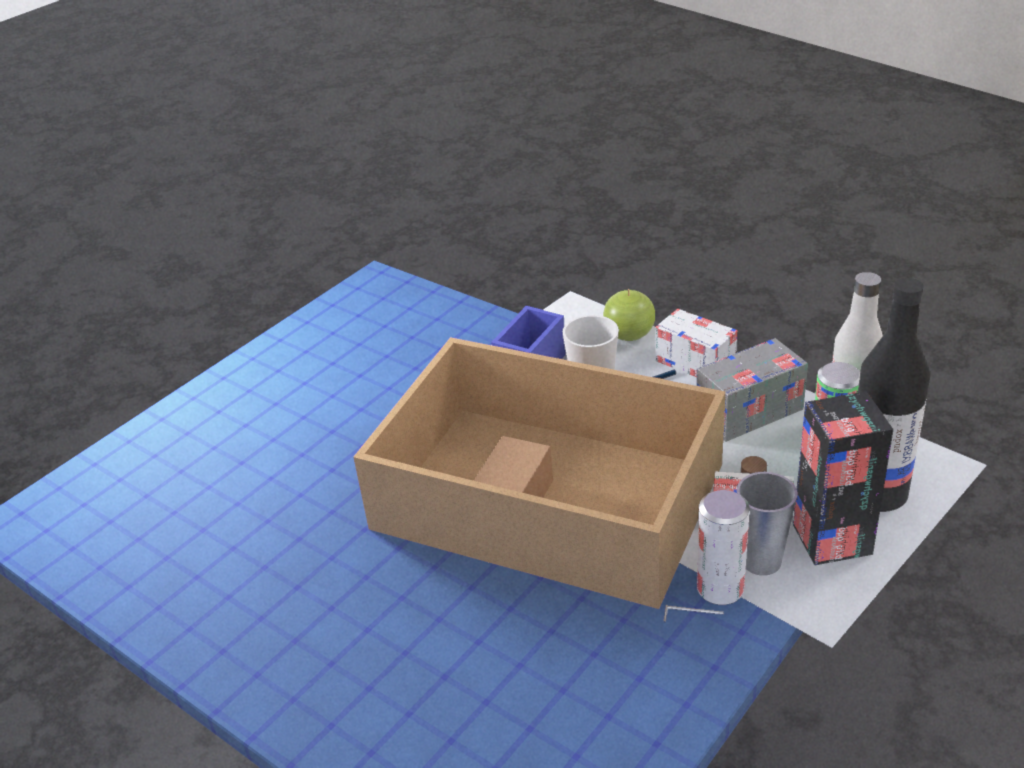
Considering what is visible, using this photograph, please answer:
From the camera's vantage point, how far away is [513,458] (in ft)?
4.636

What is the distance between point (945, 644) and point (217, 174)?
8.898ft

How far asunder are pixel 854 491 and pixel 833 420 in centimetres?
9.0

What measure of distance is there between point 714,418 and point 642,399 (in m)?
0.114

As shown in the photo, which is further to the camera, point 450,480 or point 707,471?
point 707,471

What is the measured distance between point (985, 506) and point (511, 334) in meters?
1.174

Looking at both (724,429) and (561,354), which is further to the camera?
(561,354)

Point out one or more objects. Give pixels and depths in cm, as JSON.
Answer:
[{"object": "box", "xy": [692, 342], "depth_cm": 158.7}]

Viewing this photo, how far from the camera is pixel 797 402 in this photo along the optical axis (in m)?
1.528

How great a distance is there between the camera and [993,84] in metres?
3.755

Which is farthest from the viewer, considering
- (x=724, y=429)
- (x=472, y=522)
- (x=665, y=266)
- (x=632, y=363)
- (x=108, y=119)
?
(x=108, y=119)

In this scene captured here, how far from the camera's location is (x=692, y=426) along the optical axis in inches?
56.56

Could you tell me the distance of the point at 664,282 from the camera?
9.869ft

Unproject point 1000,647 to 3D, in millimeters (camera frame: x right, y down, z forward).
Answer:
(856, 462, 1987)

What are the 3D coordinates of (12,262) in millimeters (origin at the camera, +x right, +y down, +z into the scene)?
(-1484, -361, 3370)

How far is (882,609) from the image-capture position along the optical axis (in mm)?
2075

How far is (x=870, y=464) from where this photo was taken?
4.046ft

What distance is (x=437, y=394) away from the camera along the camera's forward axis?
150.8cm
